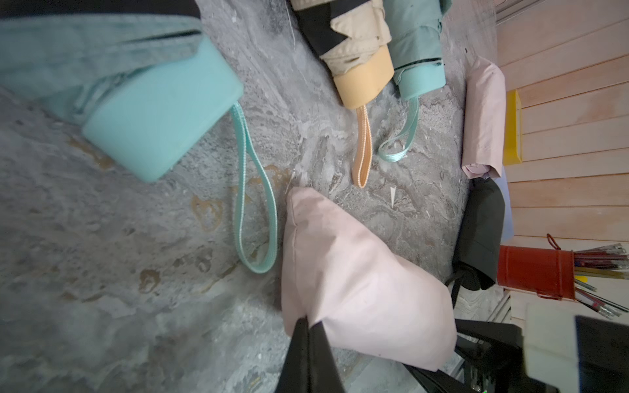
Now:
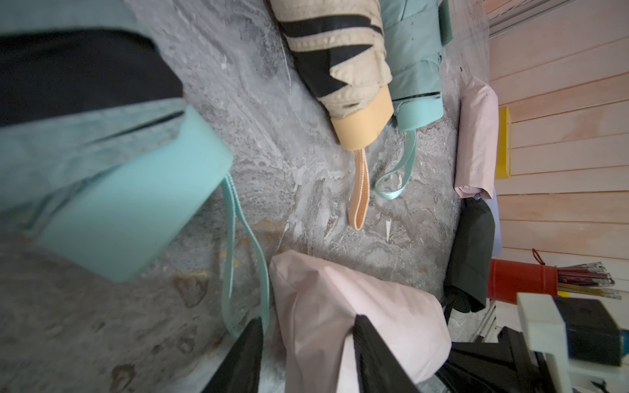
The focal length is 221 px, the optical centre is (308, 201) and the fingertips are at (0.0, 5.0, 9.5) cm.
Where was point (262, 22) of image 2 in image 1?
out of view
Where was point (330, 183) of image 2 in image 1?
[334, 142]
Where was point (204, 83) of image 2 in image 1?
[216, 32]
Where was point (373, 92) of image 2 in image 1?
[372, 47]
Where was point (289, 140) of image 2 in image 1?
[294, 95]
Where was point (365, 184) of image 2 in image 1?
[367, 142]
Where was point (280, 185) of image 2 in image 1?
[286, 135]
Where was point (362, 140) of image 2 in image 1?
[363, 96]
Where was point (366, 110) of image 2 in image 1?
[366, 65]
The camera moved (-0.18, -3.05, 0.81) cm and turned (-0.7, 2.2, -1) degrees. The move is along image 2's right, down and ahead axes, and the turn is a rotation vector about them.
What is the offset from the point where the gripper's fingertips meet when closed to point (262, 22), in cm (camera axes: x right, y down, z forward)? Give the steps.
Match in image 1: out of view, so can't triangulate
Estimated depth ≈ 11.6 cm
Right of the camera ≈ -2.4 cm
Down from the camera ≈ -8.8 cm
From the fingertips = (right, down, depth) - fingertips = (-2.4, -8.8, 11.6) - (0.0, 5.0, 9.5) = (-2.4, -13.8, 2.1) cm
Between the fingers? no
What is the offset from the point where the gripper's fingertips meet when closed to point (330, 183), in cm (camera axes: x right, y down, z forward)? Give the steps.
Match in image 1: (334, 142)
Lens distortion: small
Corrected for the turn = (334, 142) rotated by (0.7, -2.2, 1) degrees = (327, 140)
Parallax in y = 140 - 183 = -43 px
Pixels from centre = 140 - 201 = -61 px
Depth = (focal length * move down - pixels from centre * move ahead) / parallax = (221 * (-3.05) - (-61) * 0.81) / (-43) = (-674.05 - (-49.41)) / (-43) = -624.64 / (-43) = 14.5 cm
Right of the camera = (x - centre x) * depth / focal length = (330 - 308) * 14.5 / 221 = 1.4 cm
Down from the camera = (y - centre y) * depth / focal length = (183 - 201) * 14.5 / 221 = -1.2 cm
From the fingertips = (right, down, depth) - fingertips = (1.4, -1.2, 14.5) - (0.0, 5.0, 9.5) = (1.4, -6.2, 5.0) cm
Between the fingers? no
